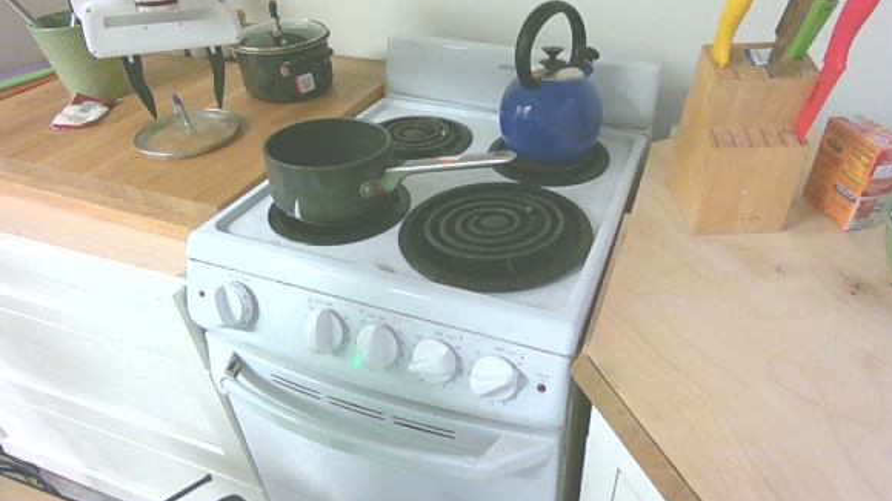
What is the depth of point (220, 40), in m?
0.861
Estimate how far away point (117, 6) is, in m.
0.800
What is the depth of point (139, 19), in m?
0.817
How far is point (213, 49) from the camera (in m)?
0.870
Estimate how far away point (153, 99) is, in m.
0.872
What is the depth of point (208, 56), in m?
0.871
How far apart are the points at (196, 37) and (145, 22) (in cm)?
6.4
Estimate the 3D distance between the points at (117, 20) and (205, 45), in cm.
10.9
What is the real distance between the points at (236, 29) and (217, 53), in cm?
4.6
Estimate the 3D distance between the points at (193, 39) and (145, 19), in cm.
6.2
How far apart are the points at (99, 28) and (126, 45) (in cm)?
3.6
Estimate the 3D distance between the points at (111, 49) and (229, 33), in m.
0.155
